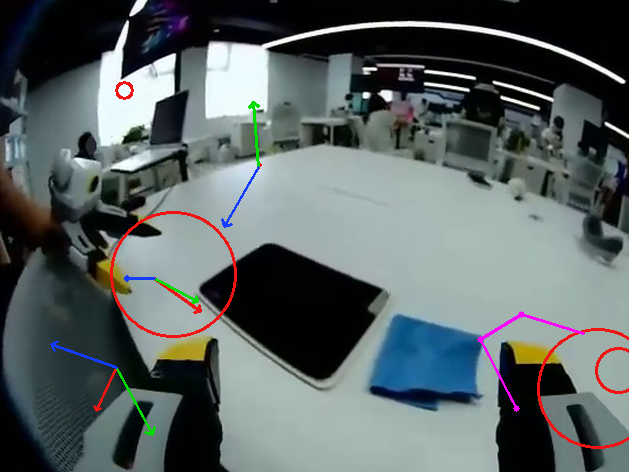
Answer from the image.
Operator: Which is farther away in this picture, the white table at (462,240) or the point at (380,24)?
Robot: the point at (380,24)
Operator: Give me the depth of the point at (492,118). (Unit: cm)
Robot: 161.0 centimeters
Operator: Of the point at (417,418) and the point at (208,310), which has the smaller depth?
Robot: the point at (417,418)
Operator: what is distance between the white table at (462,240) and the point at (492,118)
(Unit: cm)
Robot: 207.1 centimeters
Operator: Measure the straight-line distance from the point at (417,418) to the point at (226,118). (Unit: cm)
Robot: 566.0 centimeters
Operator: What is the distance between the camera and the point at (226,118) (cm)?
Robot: 468.1 centimeters
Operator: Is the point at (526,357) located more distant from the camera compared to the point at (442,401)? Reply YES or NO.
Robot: NO
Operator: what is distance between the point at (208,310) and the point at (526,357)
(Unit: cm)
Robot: 32.6 centimeters
